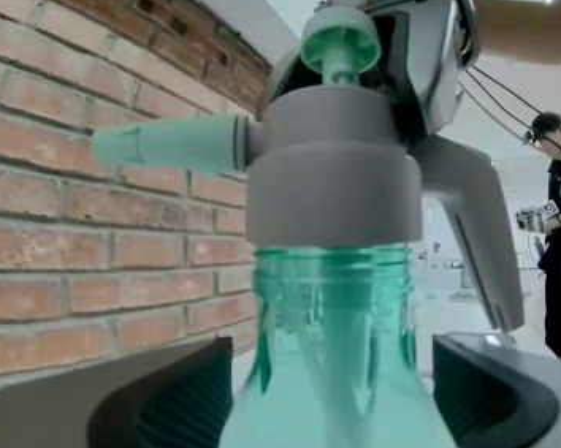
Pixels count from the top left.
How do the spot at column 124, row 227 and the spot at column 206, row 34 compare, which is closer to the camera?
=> the spot at column 124, row 227
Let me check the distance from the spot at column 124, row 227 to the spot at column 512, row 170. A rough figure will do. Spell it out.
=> four hundred fifty-seven centimetres
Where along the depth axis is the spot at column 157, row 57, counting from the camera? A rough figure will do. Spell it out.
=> thirty-six centimetres
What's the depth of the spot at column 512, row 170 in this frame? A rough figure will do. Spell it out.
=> two hundred sixty-four centimetres
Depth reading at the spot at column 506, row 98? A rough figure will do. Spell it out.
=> one hundred seventy-seven centimetres
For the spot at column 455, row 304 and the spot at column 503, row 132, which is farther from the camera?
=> the spot at column 503, row 132
